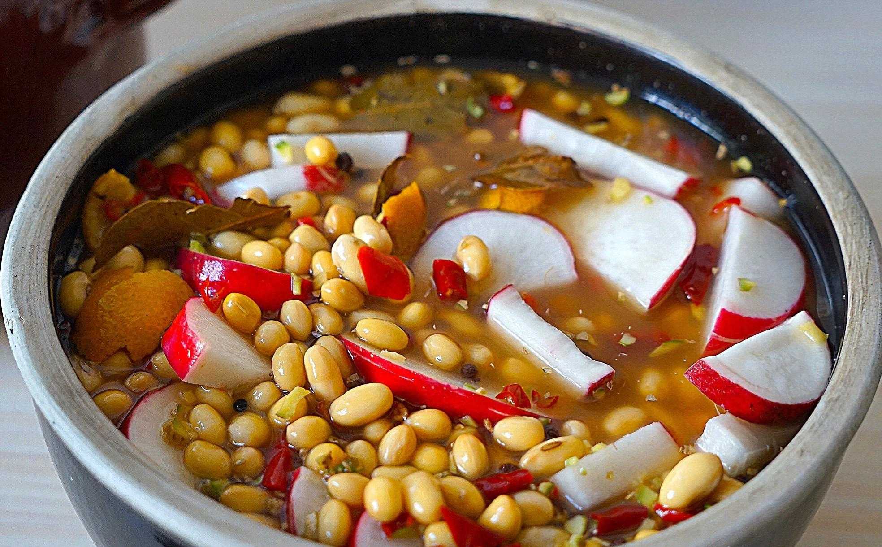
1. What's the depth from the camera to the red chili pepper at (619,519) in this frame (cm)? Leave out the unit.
26.9
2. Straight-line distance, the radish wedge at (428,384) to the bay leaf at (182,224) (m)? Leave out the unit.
0.069
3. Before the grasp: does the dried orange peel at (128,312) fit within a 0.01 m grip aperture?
no
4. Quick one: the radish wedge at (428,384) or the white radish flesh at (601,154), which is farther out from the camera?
white radish flesh
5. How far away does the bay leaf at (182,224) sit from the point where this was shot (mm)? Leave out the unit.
317
